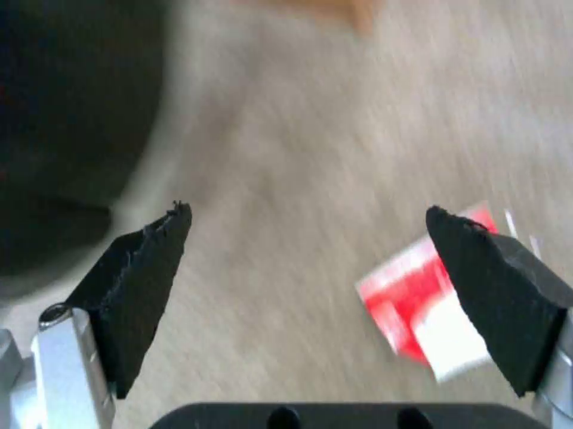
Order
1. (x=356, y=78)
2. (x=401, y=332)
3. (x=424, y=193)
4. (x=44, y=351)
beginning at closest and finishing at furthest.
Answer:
(x=44, y=351) → (x=401, y=332) → (x=424, y=193) → (x=356, y=78)

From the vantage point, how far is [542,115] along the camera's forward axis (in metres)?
0.383

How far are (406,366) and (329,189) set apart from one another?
0.667 ft

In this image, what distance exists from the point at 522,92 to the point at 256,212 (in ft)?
1.296

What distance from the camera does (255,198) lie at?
46.7cm

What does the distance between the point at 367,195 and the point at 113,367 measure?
383 mm

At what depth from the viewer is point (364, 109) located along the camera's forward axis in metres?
0.460

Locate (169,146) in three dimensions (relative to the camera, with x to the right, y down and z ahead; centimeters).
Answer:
(-21.9, -9.2, 54.3)

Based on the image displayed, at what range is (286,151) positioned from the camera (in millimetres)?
476

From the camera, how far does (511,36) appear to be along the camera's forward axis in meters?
0.429

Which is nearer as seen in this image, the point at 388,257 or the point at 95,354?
the point at 95,354

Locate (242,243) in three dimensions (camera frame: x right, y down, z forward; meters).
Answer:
(-0.069, 0.035, 0.451)

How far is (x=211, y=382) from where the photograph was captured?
0.405 metres

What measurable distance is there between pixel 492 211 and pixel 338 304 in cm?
21.3

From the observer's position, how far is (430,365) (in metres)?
0.325

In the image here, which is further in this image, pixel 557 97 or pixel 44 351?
pixel 557 97

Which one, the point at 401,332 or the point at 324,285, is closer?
the point at 401,332

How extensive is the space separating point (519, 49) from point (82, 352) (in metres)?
0.556

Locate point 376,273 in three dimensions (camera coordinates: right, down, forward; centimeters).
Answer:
(11.5, 5.9, 37.9)

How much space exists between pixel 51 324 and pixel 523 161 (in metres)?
0.477

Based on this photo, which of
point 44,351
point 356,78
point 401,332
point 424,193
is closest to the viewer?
point 44,351

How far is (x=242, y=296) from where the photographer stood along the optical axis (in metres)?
0.429

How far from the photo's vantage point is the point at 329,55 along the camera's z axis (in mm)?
505
